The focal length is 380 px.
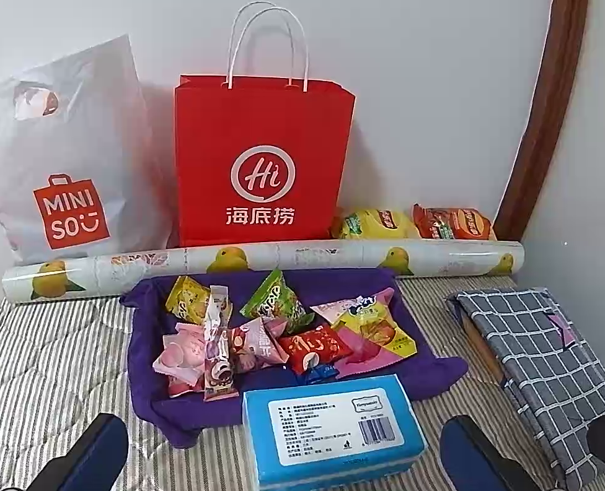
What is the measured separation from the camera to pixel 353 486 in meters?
0.309

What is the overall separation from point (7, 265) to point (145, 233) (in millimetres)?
340

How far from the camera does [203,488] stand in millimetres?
286

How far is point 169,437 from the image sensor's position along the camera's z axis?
0.307 m

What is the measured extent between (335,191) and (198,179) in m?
0.192

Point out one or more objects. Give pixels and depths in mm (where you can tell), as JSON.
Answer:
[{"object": "blue box", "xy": [331, 434], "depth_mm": 295}, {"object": "purple cloth", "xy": [434, 375], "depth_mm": 396}, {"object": "red bag", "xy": [263, 158], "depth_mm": 485}, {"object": "snacks", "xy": [279, 338]}]

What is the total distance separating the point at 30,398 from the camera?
12.75 inches

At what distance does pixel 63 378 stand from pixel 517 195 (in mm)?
897

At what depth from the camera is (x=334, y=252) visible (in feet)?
1.769

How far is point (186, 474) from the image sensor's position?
0.295 meters

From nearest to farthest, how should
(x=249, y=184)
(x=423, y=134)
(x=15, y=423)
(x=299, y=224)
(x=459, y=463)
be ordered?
(x=459, y=463)
(x=15, y=423)
(x=249, y=184)
(x=299, y=224)
(x=423, y=134)

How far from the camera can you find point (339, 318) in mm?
446

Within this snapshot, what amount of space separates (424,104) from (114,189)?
52.2 centimetres

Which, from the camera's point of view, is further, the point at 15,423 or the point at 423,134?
the point at 423,134

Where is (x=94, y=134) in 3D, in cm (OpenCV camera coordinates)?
(-23.2, -13.6, 37.6)

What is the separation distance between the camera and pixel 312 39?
1.719ft

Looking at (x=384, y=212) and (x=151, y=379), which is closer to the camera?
(x=151, y=379)

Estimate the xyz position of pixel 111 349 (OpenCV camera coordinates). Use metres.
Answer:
(-0.231, 0.120, 0.408)
